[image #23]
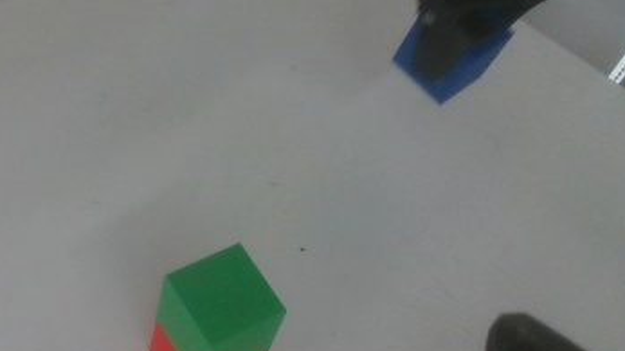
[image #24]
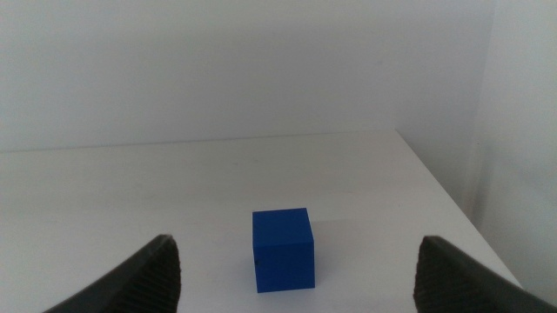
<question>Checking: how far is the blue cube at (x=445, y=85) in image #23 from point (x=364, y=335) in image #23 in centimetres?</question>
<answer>Roughly 18.6cm in a straight line.</answer>
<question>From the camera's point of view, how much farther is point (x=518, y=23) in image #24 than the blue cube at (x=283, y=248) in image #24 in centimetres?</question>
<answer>Estimated 21.3cm.</answer>
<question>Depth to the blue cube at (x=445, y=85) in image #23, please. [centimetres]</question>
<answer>59.4cm.</answer>
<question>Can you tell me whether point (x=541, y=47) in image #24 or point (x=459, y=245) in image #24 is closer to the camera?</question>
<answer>Going with point (x=459, y=245) in image #24.</answer>
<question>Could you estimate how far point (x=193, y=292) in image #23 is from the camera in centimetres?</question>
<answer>Looks like 41.7cm.</answer>
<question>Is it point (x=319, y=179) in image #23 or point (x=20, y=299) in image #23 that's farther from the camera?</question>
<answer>Point (x=319, y=179) in image #23 sits farther back.</answer>
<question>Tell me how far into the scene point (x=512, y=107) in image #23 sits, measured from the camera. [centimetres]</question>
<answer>It's roughly 73.8cm from the lens.</answer>
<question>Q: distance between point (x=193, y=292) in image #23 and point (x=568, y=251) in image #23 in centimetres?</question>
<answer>~33.9cm</answer>
